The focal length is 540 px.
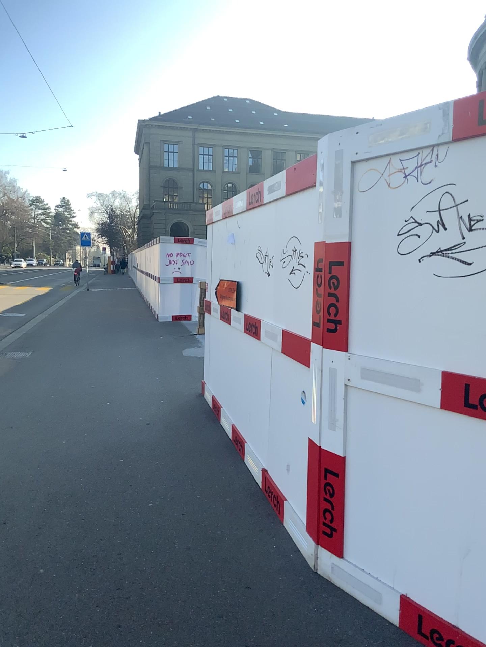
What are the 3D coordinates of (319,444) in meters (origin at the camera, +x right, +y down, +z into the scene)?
(0.38, 0.63, 2.62)

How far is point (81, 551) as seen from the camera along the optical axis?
2836mm

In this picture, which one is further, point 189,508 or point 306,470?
point 189,508

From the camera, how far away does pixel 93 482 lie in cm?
366

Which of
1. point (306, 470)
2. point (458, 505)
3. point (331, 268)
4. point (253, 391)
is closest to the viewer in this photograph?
point (458, 505)

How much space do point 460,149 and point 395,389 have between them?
0.97 meters

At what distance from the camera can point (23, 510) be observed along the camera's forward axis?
10.6ft

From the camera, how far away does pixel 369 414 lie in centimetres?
237

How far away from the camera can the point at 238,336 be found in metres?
4.39

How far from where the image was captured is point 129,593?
2.47 m

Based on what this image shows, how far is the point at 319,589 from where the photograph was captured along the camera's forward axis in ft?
8.32

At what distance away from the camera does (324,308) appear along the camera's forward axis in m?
2.57

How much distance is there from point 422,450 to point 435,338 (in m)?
0.46

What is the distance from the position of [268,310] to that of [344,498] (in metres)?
1.40

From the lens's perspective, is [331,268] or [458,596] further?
[331,268]

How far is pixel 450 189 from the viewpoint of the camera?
200cm

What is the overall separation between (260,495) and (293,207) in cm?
185

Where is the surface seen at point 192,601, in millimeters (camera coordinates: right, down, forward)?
(-223, 1286, 2414)

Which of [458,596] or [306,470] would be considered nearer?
[458,596]

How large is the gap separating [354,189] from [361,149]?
18cm

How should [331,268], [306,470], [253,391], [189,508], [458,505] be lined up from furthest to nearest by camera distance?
[253,391] → [189,508] → [306,470] → [331,268] → [458,505]

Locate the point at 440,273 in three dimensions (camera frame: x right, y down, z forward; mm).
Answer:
(759, -166, 2049)

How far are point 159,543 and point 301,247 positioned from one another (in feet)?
5.92
